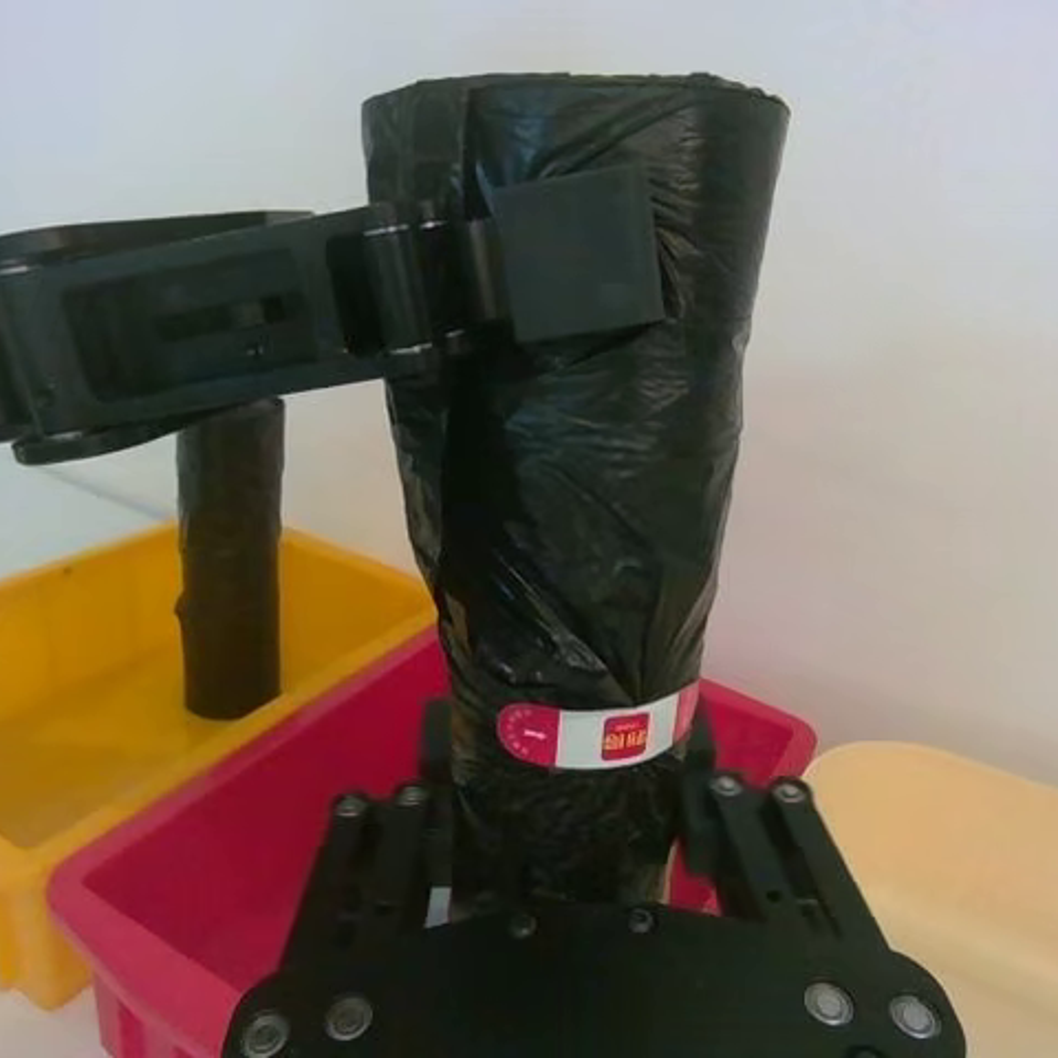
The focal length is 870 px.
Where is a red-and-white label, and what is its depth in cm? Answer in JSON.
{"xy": [549, 737], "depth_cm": 13.1}
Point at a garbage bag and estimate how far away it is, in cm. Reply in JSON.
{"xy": [563, 463], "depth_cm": 11.1}
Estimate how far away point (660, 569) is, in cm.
12.0
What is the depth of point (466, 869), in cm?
14.5
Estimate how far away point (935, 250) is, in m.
0.346
